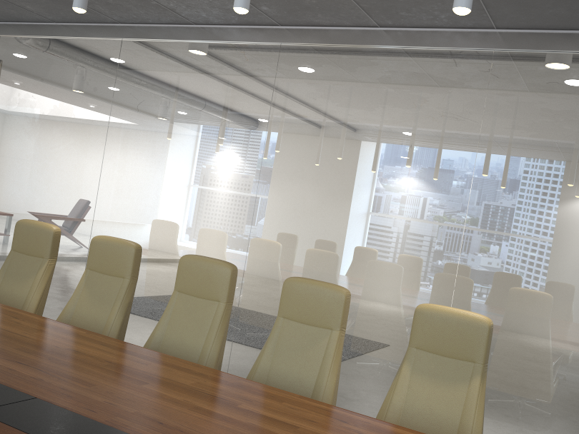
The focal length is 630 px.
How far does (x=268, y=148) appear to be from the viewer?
19.7ft

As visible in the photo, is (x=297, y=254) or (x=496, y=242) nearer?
(x=496, y=242)

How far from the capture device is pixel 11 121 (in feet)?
25.3

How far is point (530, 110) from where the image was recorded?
4908 millimetres

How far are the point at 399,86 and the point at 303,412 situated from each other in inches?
134

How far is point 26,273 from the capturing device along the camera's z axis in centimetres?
481

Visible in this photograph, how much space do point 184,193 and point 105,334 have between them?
2.40 metres

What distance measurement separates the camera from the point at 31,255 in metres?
4.85

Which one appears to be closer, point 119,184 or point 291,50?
point 291,50

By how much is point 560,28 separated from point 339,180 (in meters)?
2.14

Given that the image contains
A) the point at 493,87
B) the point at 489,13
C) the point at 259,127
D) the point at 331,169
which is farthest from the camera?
the point at 259,127

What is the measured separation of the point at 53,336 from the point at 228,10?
348 centimetres

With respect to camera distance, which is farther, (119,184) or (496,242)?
(119,184)

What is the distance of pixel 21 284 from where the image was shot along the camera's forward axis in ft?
15.7

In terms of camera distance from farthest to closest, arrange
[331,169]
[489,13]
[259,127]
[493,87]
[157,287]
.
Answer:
[157,287] → [259,127] → [331,169] → [493,87] → [489,13]

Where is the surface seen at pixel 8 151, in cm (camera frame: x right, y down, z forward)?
(-335, -78, 771)

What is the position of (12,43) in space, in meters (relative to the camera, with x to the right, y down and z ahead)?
(-3.33, -2.10, 7.81)

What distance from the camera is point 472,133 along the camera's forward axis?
5.11 meters

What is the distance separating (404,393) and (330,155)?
2.75 m

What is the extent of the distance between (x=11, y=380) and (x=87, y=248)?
4.46m

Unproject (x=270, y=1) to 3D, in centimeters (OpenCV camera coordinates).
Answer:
(-16, -181, 534)

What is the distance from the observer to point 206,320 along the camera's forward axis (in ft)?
13.2

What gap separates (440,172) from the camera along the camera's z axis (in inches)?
205
